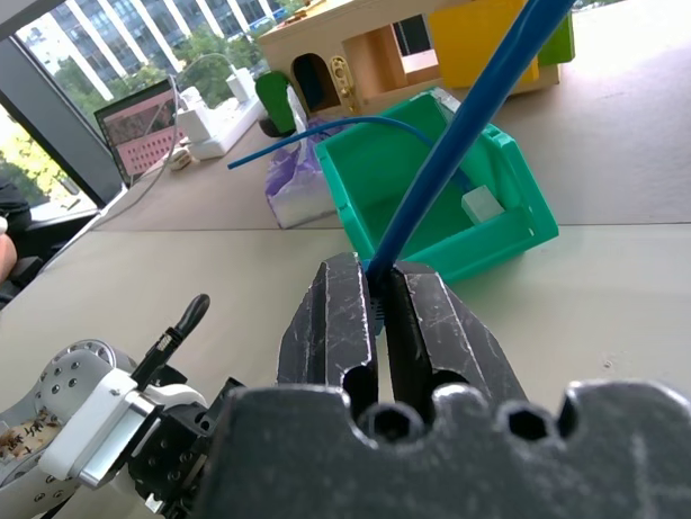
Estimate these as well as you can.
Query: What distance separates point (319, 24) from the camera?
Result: 49.3 centimetres.
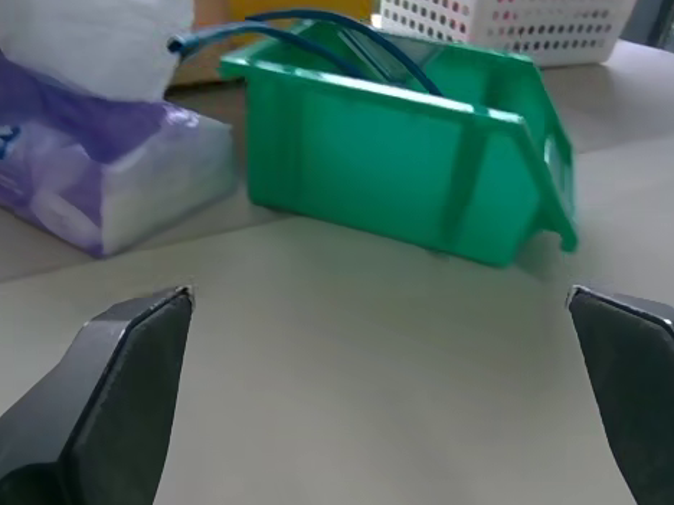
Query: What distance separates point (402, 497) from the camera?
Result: 17.4 centimetres.
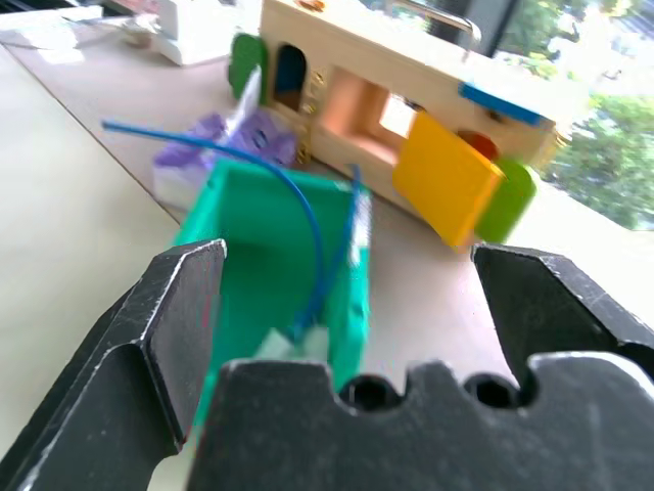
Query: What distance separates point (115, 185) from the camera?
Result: 39.1 centimetres.
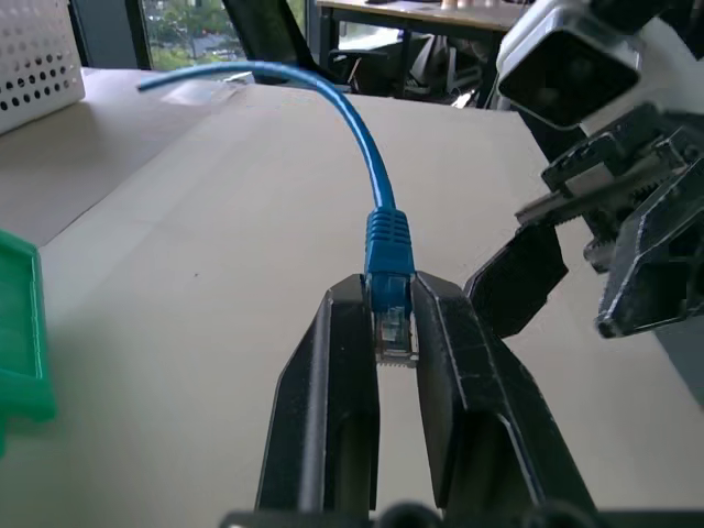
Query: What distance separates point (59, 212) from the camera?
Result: 31.7 centimetres.
